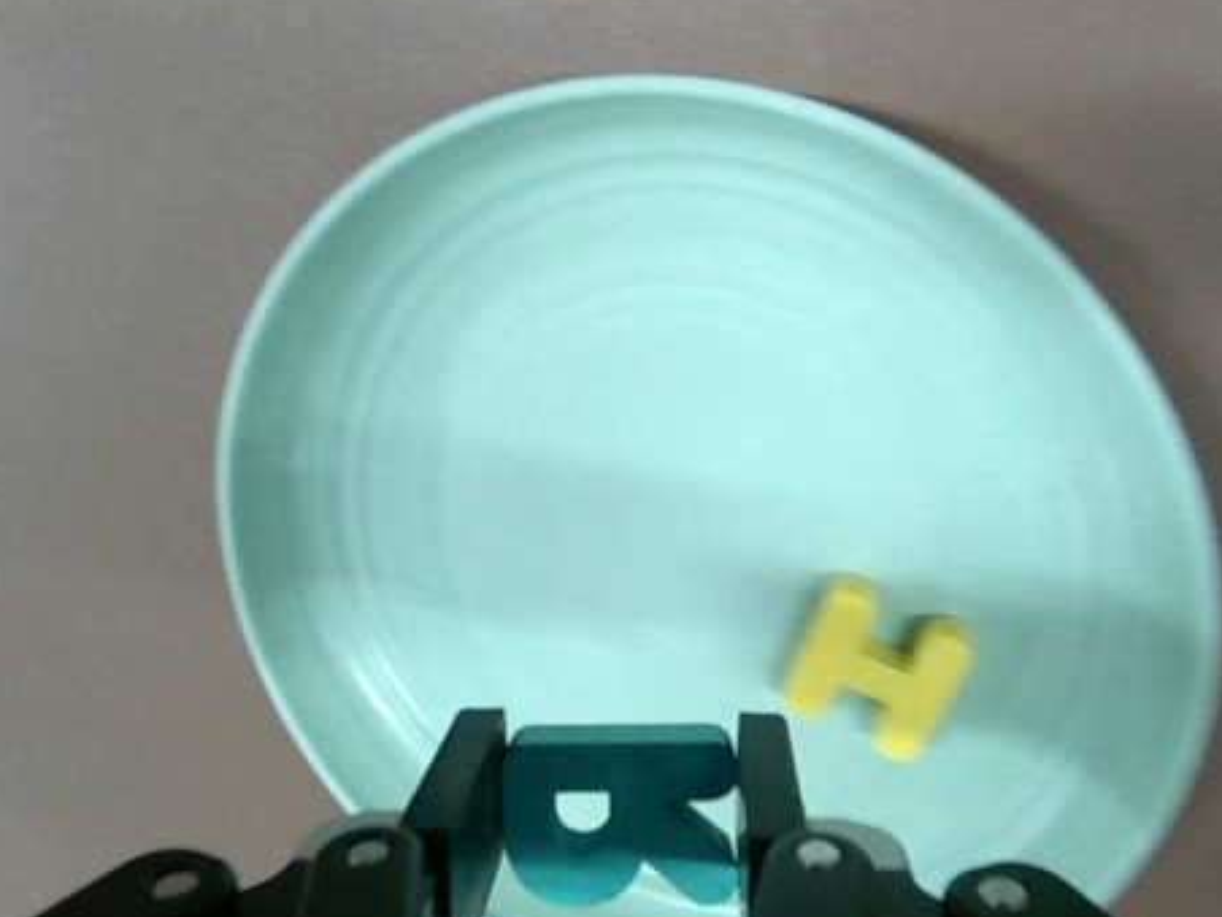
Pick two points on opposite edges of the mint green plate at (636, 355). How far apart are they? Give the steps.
True size ≈ 18.8 cm
Edges: (226, 401), (1212, 538)
Size in pixels = sqrt((1212 - 226)^2 + (538 - 401)^2) = 995 px
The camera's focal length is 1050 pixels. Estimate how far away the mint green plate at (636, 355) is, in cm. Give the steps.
Depth = focal length * true size / size in pixels = 1050 * 18.8 / 995 = 19.8 cm
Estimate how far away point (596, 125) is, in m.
0.187
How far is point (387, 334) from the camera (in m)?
0.224
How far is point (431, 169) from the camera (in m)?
0.195
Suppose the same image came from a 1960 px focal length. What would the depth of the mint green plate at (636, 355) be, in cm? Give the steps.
Depth = focal length * true size / size in pixels = 1960 * 18.8 / 995 = 37.0 cm
